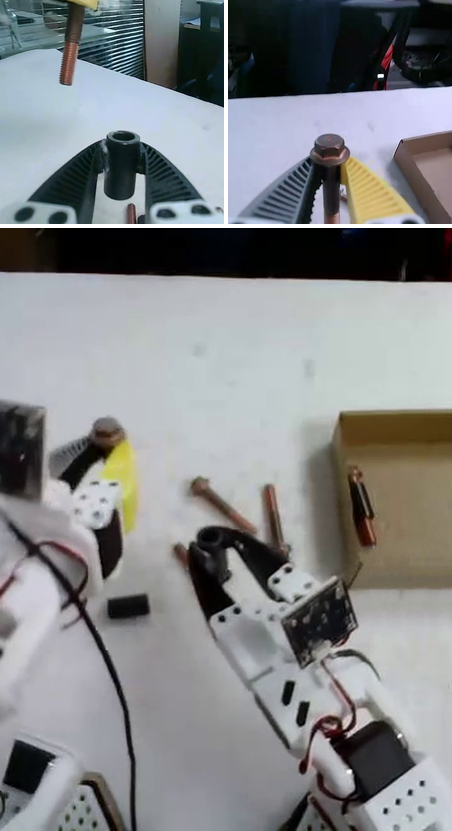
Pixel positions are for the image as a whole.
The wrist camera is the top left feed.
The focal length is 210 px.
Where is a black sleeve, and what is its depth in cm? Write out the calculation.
Location: (121, 170)
Edge pixels: (110, 197), (124, 130)
Span in pixels = √((124 − 110)² + (197 − 130)²) = 68 px
Real span ≈ 4.1 cm
Depth = focal length × real span ÷ span in pixels = 210 × 4.1 ÷ 68 = 12.7 cm
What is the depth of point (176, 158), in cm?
31.2
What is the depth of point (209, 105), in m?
0.453
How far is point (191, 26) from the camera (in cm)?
162.0
